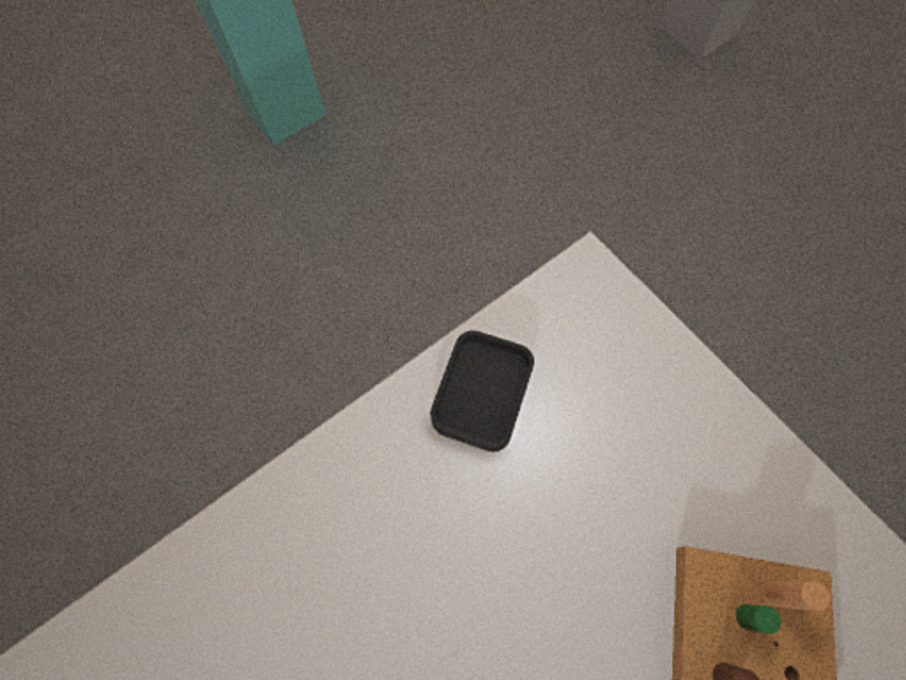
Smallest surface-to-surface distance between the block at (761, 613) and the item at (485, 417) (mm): 178
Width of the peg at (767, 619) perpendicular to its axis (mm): 20
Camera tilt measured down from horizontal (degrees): 68
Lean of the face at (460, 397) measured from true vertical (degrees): 90
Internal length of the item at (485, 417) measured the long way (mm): 98
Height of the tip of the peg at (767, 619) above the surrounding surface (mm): 36
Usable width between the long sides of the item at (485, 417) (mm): 72
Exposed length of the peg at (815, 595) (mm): 59
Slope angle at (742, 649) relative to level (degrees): 0
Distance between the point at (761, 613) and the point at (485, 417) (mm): 279
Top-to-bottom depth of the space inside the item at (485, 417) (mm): 19
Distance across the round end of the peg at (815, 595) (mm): 21
